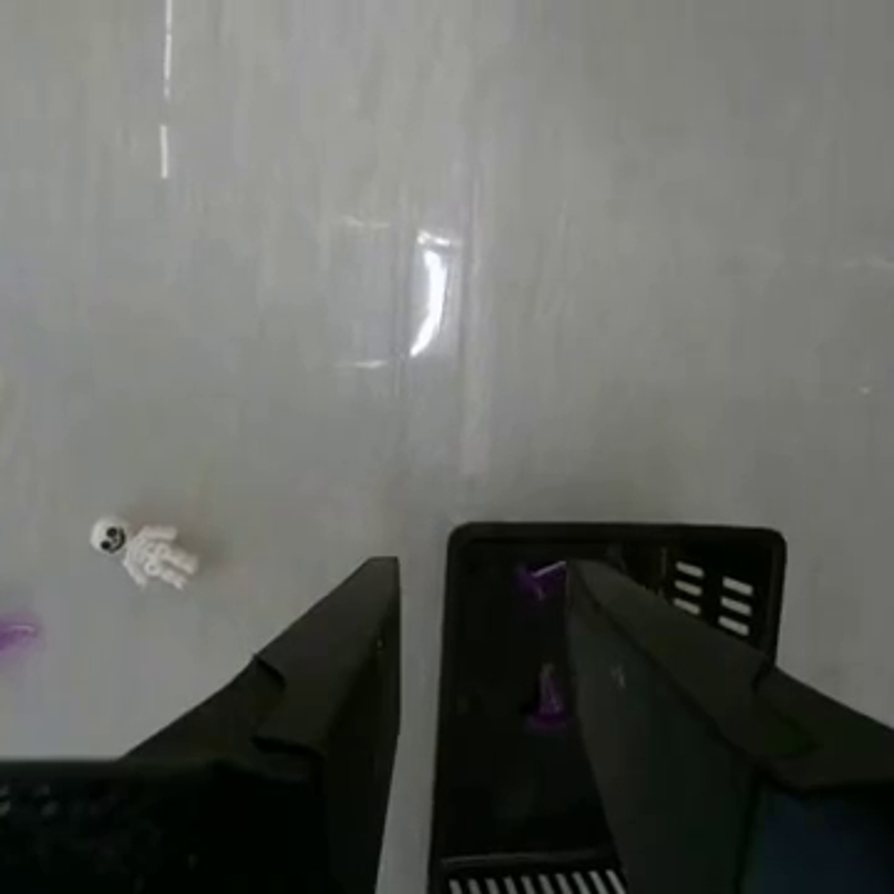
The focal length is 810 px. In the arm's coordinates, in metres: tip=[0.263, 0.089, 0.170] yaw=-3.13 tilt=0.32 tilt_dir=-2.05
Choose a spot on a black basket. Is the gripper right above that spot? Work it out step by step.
Black basket: pixel (520, 835)
Where the gripper would land: (367, 476)
Offset right in the image: about 0.058 m
Offset up in the image: about -0.140 m
Image right, in the arm's axes = (cos(yaw), sin(yaw)) = (cos(-3.13), sin(-3.13)) = (-1.000, -0.012)
Image up, in the arm's axes = (-sin(yaw), cos(yaw)) = (0.012, -1.000)
Move = offset right * image right + offset up * image up = 0.058 * (-1.000, -0.012) + (-0.140) * (0.012, -1.000) = (-0.060, 0.139) m
Goal = tip + move = (0.263, 0.089) + (-0.060, 0.139) = (0.203, 0.228) m
Distance to move = sqrt((-0.060)^2 + 0.139^2) = 0.151 m
Lined up (within 0.02 m)? 0.151 >= 0.02, so no
